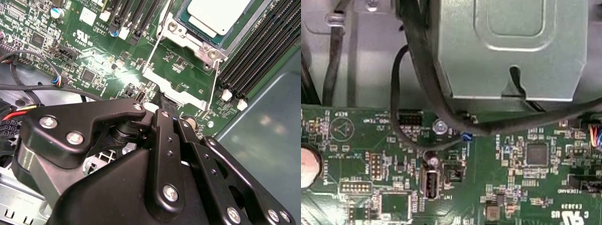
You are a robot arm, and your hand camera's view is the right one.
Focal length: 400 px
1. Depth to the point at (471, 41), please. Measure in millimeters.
126mm.
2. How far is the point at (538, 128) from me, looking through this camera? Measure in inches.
It's roughly 8.7in from the lens.
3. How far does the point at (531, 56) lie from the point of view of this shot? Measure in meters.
0.131m or so.
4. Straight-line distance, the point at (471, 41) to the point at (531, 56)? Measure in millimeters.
My estimate is 20mm.
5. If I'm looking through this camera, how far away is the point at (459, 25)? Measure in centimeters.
About 12.5cm.
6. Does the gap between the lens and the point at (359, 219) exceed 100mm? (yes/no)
yes
